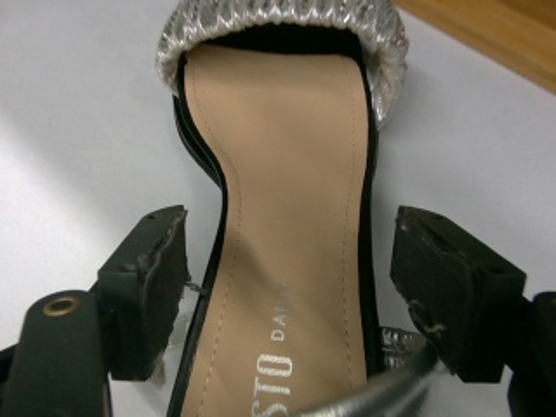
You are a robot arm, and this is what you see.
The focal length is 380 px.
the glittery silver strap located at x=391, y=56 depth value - 13.8 cm.
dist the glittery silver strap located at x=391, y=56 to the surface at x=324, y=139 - 3.8 cm.
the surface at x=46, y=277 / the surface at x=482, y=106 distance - 20.1 cm.
